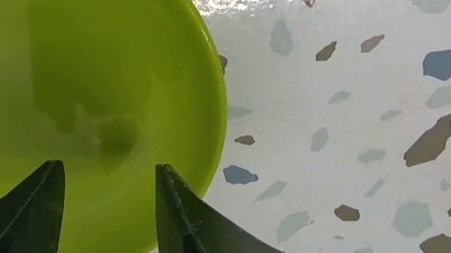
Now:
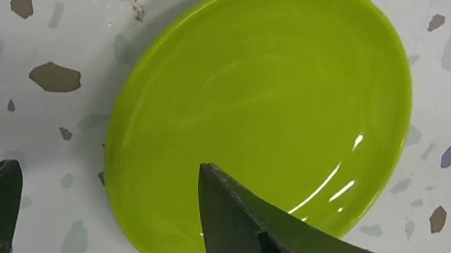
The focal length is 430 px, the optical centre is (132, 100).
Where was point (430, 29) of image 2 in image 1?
out of view
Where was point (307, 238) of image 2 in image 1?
on the gripper
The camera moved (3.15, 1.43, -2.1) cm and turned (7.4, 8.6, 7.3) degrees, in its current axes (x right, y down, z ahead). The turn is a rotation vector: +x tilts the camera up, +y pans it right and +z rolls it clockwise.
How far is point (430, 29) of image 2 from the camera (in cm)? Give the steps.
In image 1: out of view, so can't triangulate
Depth ≈ 21.4 cm
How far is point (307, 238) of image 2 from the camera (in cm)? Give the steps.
In image 1: it moves with the camera, so can't triangulate
Depth ≈ 8.4 cm
